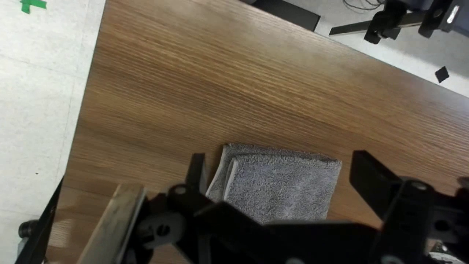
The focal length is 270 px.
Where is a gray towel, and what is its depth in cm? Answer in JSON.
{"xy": [274, 182], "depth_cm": 42.2}
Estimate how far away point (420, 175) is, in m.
0.467
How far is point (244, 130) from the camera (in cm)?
40.0
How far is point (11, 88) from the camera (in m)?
1.076
